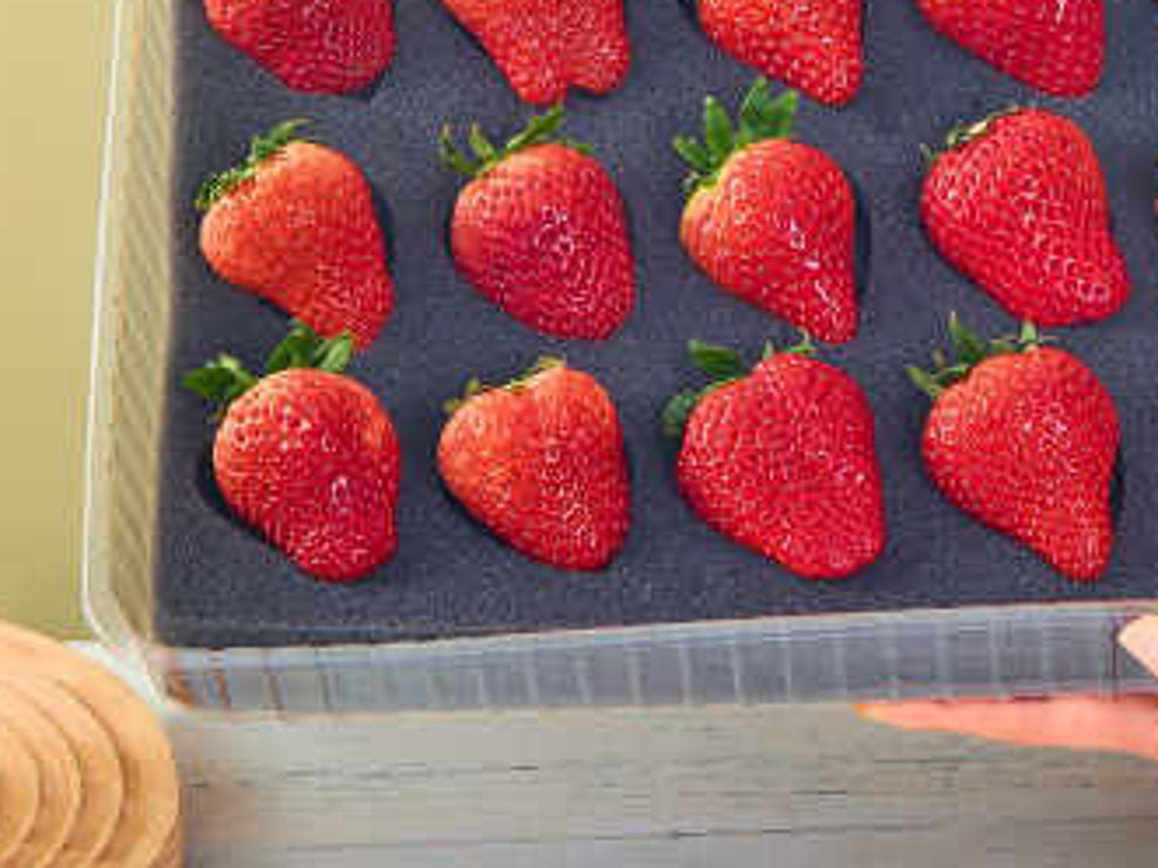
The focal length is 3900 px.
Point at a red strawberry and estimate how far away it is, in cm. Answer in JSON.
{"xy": [306, 456], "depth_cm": 81.6}
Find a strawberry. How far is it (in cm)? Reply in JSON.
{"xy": [771, 215], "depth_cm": 84.7}
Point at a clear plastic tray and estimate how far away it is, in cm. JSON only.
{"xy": [869, 635], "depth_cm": 81.9}
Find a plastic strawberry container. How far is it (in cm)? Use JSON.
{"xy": [911, 103], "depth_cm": 87.9}
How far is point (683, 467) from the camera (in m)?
0.833
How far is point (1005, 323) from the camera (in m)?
0.857
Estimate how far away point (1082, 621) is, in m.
0.822
